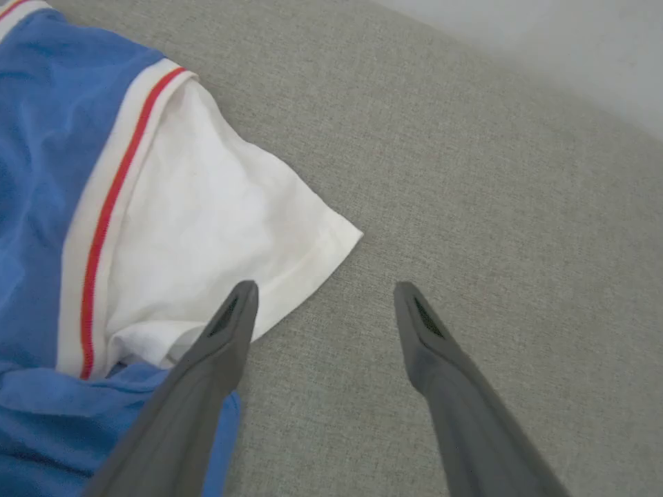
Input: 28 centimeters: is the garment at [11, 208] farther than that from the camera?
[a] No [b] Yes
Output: a
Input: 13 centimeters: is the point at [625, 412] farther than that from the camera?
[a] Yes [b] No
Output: a
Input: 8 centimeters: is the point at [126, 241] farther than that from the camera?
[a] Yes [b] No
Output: a
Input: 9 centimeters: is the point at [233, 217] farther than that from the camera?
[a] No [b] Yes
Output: b
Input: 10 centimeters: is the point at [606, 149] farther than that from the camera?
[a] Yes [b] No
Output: a
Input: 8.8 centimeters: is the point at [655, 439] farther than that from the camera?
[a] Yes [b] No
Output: a
